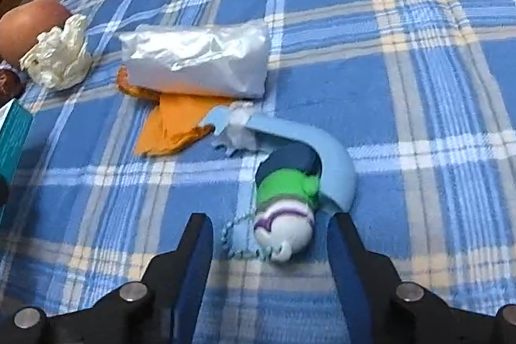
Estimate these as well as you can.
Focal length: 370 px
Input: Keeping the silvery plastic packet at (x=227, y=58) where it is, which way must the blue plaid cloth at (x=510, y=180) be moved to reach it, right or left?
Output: Left.
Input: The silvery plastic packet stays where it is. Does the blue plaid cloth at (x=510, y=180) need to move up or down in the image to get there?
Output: Up.
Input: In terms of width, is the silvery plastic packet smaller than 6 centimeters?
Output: Yes.
